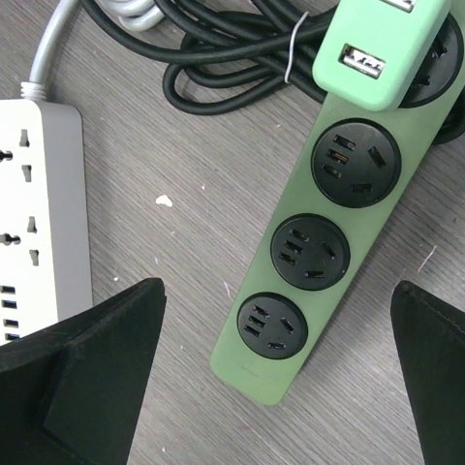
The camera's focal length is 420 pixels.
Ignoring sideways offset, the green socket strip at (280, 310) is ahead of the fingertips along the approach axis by 2.0 cm.
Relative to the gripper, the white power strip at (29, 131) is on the left.
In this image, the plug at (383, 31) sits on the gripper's right.
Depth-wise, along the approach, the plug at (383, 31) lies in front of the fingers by 3.1 cm.
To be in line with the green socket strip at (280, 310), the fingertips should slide 0.2 cm to the right.
